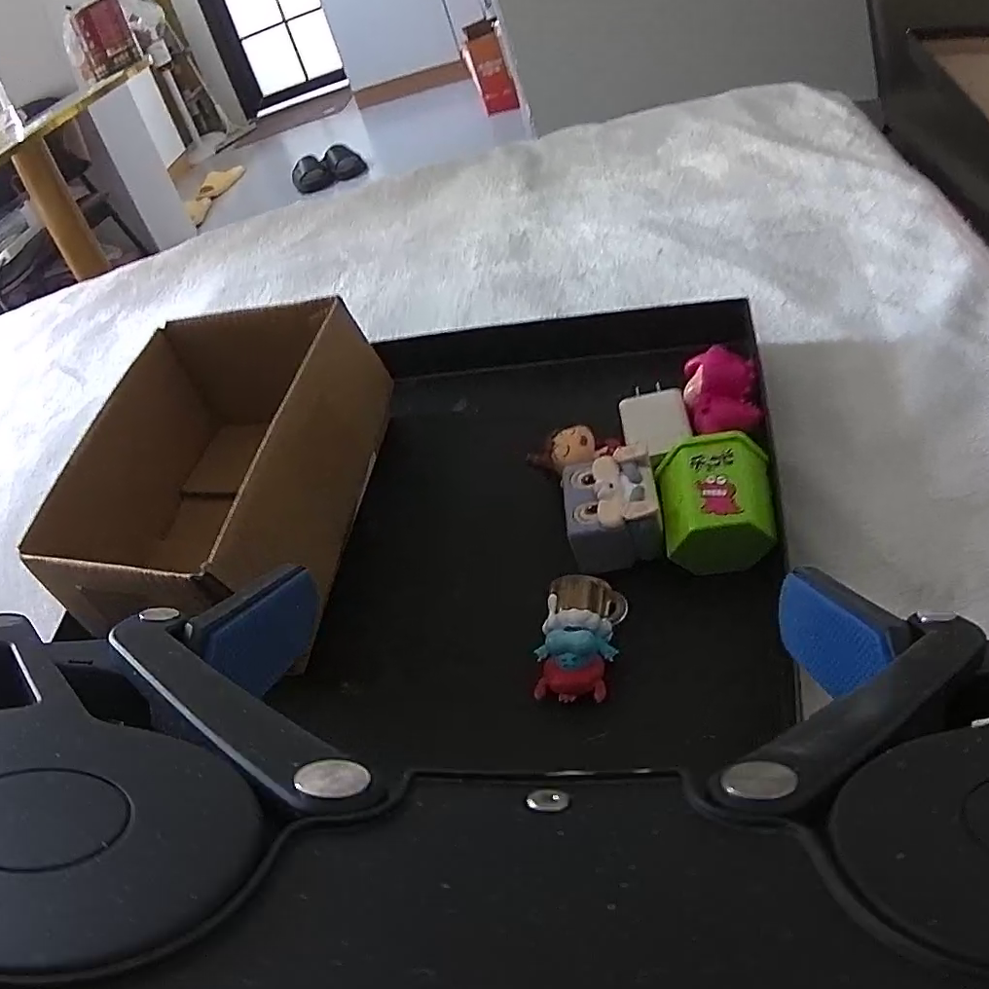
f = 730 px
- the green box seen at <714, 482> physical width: 50 mm.
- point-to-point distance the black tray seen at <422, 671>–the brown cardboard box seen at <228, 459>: 228 mm.
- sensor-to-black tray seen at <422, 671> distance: 327 mm.
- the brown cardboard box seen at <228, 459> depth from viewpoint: 464 mm.
